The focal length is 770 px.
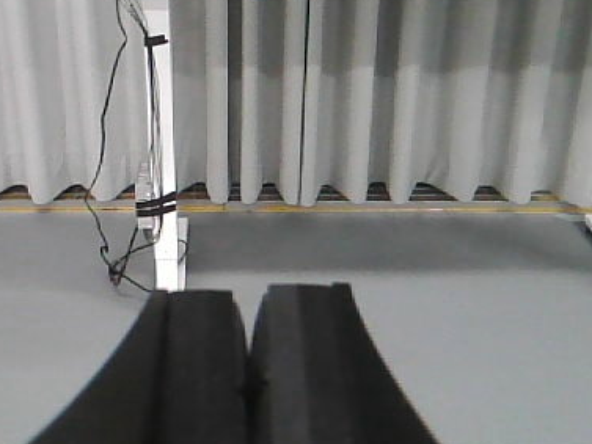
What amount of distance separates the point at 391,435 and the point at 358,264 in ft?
5.74

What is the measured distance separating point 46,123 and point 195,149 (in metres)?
0.37

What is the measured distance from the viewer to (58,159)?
6.316ft

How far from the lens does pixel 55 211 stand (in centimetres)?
194.2

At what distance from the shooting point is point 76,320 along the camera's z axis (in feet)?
5.21

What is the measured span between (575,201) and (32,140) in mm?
1381

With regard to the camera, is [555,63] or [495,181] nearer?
[555,63]

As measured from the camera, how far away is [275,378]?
9.5cm

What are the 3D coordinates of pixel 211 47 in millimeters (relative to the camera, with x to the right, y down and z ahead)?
(-196, -403, 1766)

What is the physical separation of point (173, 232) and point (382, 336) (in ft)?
1.53

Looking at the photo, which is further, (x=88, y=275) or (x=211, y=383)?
(x=88, y=275)

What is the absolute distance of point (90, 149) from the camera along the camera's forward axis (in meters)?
1.92

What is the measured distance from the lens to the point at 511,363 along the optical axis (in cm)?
156.6

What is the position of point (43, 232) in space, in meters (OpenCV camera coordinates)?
(-0.609, 0.028, 1.855)

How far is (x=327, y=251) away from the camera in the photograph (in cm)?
186.8

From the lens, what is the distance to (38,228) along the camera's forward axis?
1.88 meters

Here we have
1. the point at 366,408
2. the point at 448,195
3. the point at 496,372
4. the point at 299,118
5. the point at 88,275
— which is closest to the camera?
the point at 366,408

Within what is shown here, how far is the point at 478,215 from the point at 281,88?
0.61 metres

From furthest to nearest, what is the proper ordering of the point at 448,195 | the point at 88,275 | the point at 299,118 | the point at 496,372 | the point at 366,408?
the point at 448,195, the point at 299,118, the point at 88,275, the point at 496,372, the point at 366,408

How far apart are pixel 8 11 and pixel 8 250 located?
0.55 meters

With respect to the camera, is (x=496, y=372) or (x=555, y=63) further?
(x=555, y=63)

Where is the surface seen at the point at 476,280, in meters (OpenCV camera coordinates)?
(0.403, 0.128, 1.798)

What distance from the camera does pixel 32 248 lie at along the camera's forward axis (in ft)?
5.91
